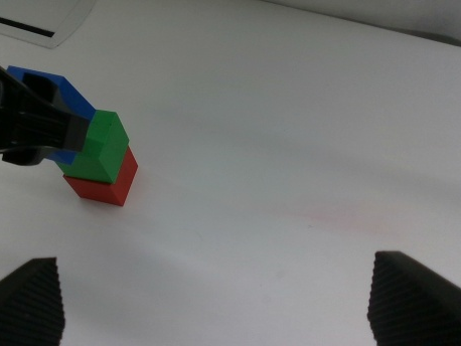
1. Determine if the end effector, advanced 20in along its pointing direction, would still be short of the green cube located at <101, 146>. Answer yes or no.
no
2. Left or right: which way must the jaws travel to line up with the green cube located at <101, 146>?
left
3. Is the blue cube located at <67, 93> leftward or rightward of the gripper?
left
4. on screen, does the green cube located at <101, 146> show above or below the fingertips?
above
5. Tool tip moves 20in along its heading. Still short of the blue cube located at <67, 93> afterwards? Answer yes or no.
no
